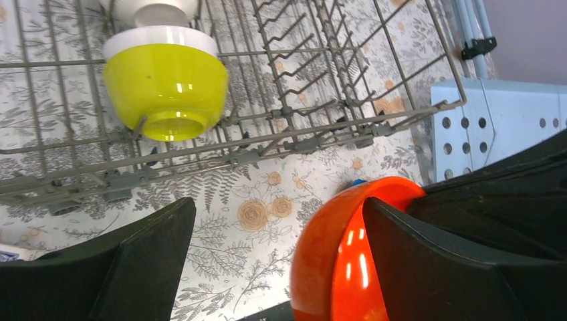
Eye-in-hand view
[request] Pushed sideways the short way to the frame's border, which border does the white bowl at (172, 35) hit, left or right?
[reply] Left.
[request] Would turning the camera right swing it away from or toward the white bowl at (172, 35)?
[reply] Away from.
